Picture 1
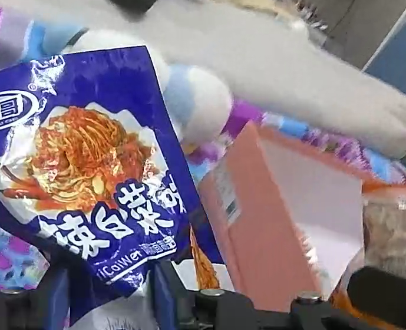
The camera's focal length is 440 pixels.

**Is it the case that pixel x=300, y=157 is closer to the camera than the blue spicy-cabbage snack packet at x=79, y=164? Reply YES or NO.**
NO

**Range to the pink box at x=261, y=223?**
44.0 cm

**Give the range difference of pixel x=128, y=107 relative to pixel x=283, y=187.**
-42.2 cm

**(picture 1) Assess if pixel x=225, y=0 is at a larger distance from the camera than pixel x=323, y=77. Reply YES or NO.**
YES

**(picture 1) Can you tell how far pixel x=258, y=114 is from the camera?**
72.6 cm

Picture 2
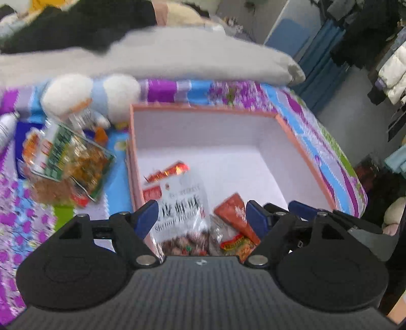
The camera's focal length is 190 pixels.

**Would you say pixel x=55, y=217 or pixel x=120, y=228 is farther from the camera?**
pixel x=55, y=217

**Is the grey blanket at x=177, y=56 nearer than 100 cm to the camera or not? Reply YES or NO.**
YES

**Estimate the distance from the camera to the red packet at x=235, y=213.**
33.8 cm

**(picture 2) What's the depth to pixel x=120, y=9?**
52.1 cm

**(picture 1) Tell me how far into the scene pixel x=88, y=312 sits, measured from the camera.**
13.7 cm

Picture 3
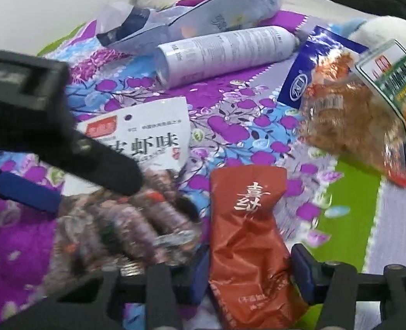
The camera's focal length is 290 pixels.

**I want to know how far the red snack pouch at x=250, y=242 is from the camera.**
13.7 cm

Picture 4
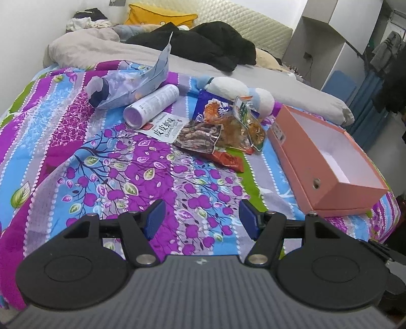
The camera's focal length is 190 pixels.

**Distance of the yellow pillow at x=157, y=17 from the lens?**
133.3 cm

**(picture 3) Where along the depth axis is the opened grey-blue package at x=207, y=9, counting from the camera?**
33.6 cm

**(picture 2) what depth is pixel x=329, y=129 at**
203.1 cm

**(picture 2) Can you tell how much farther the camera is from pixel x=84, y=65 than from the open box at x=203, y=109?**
7.5 cm

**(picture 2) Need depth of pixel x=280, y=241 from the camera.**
7.1 cm

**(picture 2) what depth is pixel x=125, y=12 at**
54.0 cm

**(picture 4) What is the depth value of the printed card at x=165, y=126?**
45.5 cm

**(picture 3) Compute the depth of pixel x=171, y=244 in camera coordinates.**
16.5 cm

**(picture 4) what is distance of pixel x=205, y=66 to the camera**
76.3 cm

